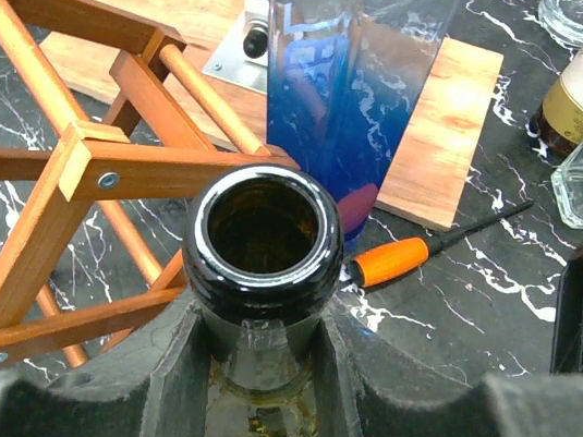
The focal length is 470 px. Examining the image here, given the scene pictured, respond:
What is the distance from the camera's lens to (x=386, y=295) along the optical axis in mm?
383

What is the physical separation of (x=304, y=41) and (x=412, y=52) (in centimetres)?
4.7

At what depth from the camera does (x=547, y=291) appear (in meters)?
0.392

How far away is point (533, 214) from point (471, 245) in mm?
70

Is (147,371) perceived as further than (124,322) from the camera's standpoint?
No

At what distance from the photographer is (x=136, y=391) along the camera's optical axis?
0.064 metres

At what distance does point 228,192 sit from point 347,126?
0.498 ft

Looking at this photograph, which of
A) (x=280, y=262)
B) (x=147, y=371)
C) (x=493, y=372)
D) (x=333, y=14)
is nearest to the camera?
(x=147, y=371)

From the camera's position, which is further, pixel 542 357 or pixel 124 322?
pixel 542 357

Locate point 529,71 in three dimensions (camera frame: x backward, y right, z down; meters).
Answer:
(-0.511, 0.250, -0.155)

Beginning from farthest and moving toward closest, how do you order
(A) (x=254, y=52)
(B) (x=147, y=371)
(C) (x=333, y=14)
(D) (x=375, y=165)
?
(A) (x=254, y=52) > (D) (x=375, y=165) > (C) (x=333, y=14) > (B) (x=147, y=371)

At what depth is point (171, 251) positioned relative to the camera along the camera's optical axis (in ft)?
1.282

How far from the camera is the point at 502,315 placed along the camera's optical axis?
381mm

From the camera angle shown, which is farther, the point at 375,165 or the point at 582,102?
the point at 582,102

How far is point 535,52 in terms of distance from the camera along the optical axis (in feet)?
1.723

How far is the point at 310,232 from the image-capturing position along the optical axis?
96mm

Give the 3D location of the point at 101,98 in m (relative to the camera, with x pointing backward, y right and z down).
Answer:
(-0.459, -0.187, -0.118)

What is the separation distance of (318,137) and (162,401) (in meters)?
0.180

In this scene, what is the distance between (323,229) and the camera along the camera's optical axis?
8.8cm

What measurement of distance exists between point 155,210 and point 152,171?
249 mm

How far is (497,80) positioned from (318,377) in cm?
46.9

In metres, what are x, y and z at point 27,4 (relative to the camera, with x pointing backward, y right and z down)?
(-0.218, -0.124, -0.100)

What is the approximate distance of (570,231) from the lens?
42.1 centimetres
